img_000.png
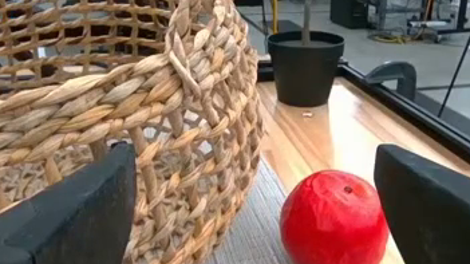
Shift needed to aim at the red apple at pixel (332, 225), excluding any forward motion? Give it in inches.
2.5 inches to the right and 5.4 inches down.
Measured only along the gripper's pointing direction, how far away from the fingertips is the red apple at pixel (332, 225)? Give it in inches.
About 5.8 inches.
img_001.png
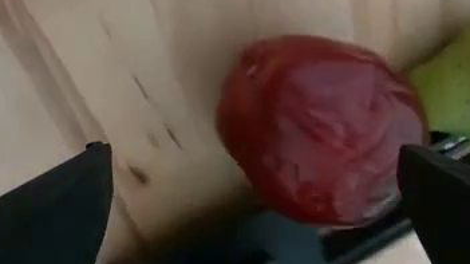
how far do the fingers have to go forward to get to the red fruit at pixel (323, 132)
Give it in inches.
Still 1.8 inches.
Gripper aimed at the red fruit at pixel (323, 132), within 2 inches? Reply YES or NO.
YES.
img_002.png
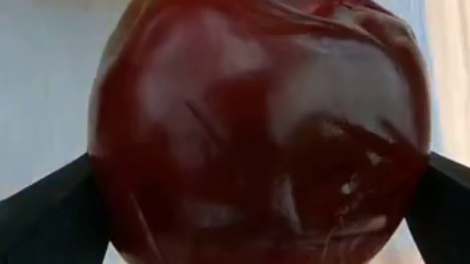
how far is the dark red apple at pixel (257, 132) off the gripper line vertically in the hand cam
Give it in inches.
Go 0.9 inches up.
